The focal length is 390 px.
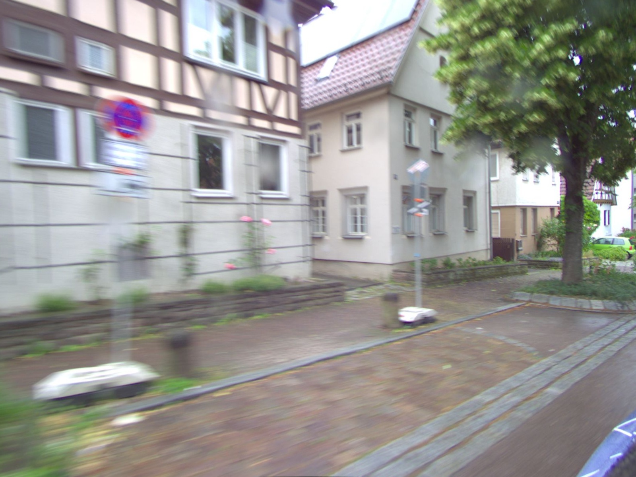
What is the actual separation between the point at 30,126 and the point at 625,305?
10.9 m

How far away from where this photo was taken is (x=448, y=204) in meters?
13.6

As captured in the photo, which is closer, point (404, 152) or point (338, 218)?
point (404, 152)

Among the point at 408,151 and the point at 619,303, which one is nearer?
the point at 619,303

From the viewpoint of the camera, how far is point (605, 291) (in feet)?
27.9

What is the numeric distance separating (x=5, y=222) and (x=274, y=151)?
5.66 m

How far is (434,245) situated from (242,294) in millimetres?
8134

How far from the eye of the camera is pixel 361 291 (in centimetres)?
986

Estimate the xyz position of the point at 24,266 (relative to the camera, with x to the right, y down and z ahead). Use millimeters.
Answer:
(-3878, 352, 5129)

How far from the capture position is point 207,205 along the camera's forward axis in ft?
23.3

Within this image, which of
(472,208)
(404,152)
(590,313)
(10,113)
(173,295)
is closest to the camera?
(10,113)

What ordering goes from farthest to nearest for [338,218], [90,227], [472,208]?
[472,208] → [338,218] → [90,227]

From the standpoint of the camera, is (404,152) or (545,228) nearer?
(404,152)

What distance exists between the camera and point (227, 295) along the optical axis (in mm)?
6784

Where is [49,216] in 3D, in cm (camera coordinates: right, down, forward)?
(-369, -29, 533)

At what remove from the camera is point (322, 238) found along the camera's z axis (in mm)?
13110

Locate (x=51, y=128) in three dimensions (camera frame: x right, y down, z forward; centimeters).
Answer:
(-371, -148, 541)

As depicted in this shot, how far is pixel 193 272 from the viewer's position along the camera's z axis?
6853 mm

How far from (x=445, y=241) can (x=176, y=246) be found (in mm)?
9520

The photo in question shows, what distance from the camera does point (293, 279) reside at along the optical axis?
8192 millimetres

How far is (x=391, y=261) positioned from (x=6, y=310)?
28.6ft

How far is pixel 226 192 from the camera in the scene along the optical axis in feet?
24.8

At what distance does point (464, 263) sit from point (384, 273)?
131 inches
